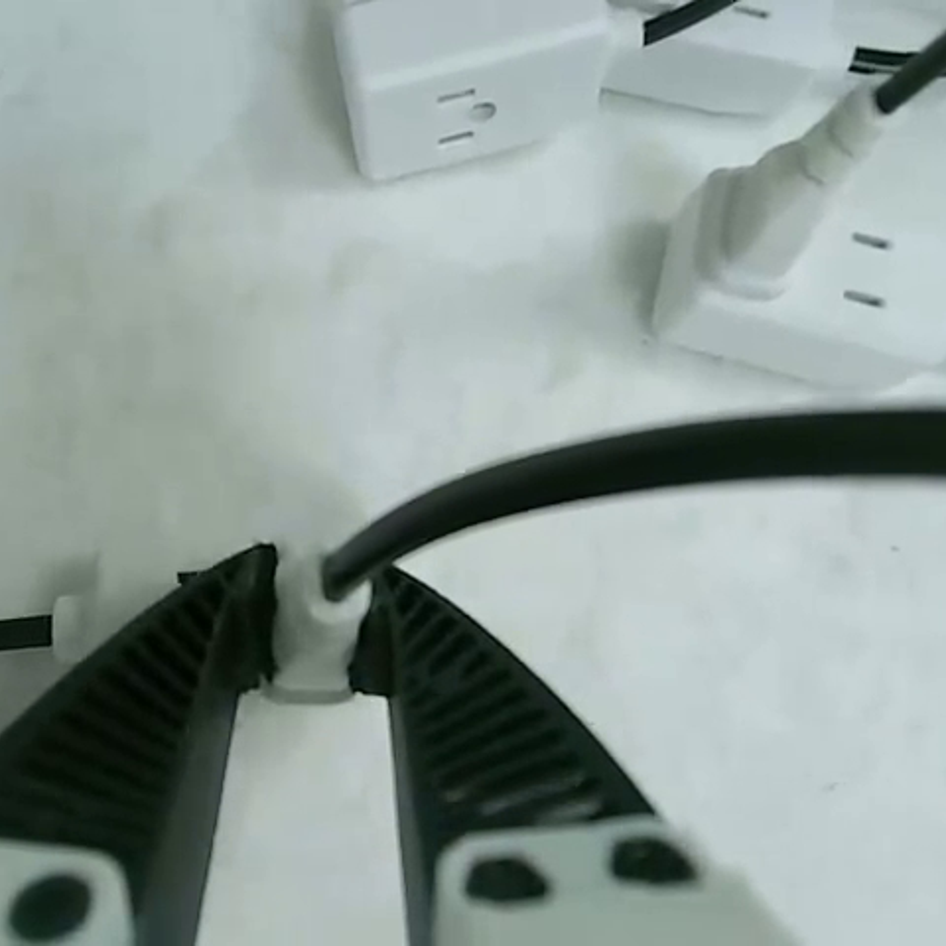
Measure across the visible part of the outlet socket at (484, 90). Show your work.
Real size ≈ 5.0 cm
Opposite edges: (343, 90), (598, 90)
Apparent size = 598 - 343 = 255 px
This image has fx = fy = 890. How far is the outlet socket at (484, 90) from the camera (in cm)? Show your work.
Distance = focal length × real size / apparent size = 890 × 5.0 / 255 = 17.5 cm
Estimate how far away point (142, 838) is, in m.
0.082
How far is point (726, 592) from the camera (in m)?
0.167
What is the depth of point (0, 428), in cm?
17.0
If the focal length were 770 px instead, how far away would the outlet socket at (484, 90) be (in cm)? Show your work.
Distance = focal length × real size / apparent size = 770 × 5.0 / 255 = 15.1 cm
